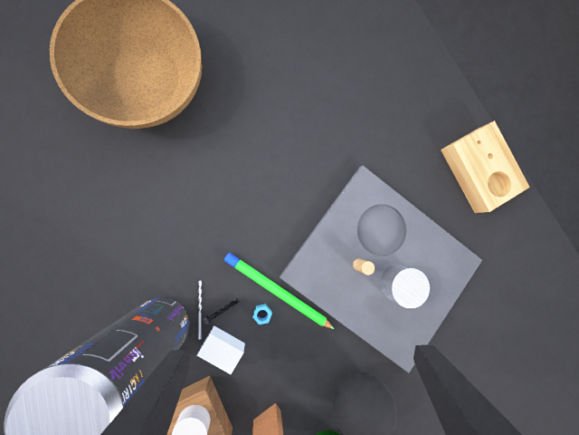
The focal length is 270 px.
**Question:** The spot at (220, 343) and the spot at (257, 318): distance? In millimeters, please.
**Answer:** 39mm

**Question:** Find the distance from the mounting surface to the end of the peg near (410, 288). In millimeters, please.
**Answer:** 25mm

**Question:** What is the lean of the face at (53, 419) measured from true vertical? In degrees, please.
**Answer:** 90 deg

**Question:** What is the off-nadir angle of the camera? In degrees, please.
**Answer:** 7 deg

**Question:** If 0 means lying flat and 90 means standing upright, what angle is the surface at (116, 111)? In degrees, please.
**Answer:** 36 deg

